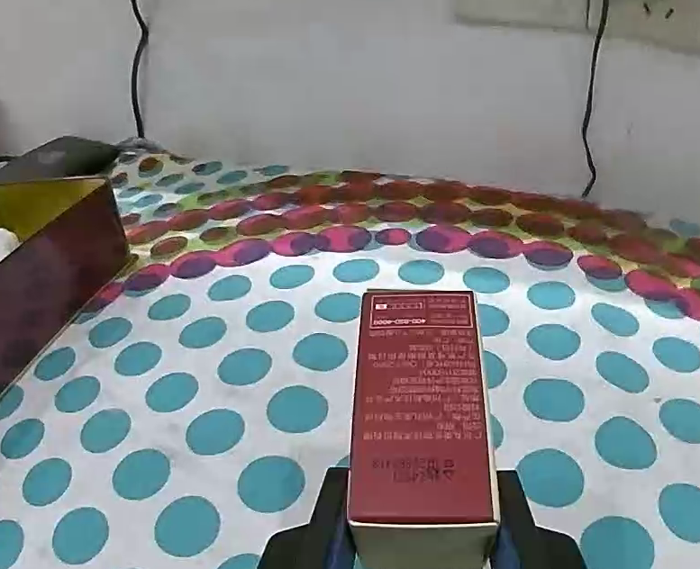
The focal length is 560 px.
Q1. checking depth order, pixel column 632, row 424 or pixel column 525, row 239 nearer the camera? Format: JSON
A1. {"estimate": "pixel column 632, row 424"}

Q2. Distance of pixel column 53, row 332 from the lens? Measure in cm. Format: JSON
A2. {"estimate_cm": 27}

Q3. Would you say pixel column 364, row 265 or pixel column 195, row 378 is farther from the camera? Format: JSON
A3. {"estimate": "pixel column 364, row 265"}

